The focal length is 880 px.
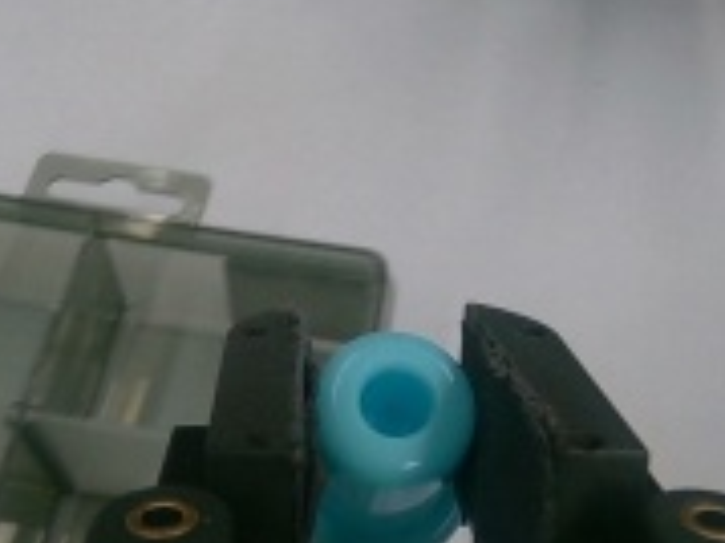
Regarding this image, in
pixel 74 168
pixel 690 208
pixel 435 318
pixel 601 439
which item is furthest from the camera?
pixel 690 208

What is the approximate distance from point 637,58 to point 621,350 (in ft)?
0.351

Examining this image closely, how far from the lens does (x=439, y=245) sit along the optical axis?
239mm

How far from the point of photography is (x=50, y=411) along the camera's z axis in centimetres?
17.5

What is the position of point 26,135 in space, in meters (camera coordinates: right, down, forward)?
(-0.099, -0.040, 0.253)

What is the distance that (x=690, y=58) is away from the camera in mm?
286

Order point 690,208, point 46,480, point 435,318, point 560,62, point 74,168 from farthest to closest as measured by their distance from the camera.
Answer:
point 560,62
point 690,208
point 435,318
point 74,168
point 46,480

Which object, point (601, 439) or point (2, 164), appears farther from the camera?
point (2, 164)

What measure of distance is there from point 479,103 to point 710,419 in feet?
0.370

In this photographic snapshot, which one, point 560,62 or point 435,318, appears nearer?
point 435,318

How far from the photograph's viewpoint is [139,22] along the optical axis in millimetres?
282

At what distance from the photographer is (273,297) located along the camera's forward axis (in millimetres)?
202

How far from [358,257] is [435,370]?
10.1cm

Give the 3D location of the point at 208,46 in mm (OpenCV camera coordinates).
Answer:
(-49, -70, 277)

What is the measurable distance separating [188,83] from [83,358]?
11.0 cm

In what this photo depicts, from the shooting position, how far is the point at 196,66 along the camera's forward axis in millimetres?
272

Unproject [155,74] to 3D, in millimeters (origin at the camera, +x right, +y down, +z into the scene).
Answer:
(-64, -60, 269)

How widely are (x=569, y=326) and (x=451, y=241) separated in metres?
0.039

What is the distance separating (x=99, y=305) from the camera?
0.196m

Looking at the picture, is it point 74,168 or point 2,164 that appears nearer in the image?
point 74,168

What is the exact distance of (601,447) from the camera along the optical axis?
0.064 metres

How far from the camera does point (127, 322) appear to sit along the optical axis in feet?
0.709

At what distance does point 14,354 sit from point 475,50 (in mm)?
167
